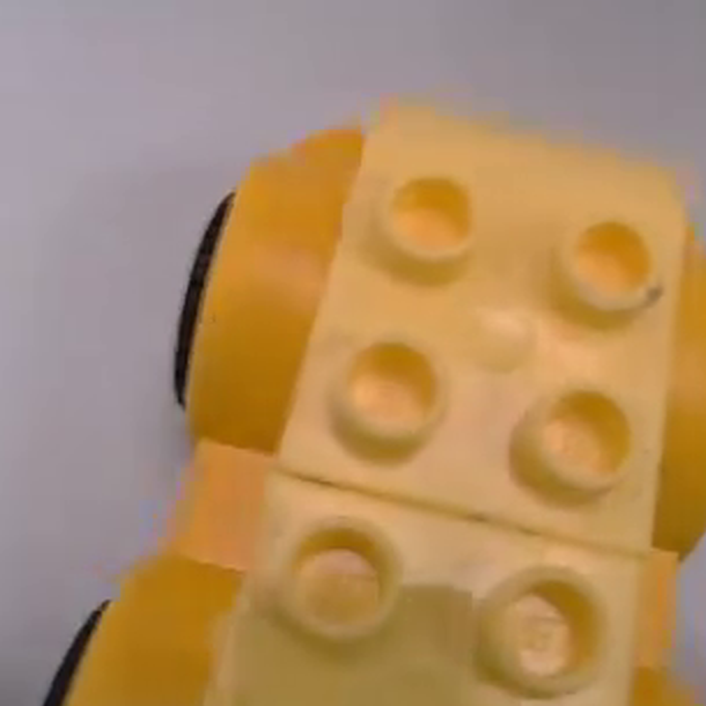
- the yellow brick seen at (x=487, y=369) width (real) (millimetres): 31
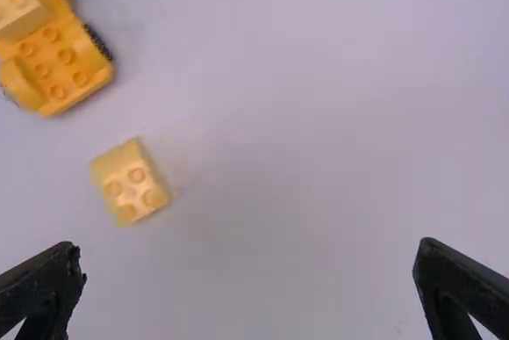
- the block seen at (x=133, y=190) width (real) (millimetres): 33
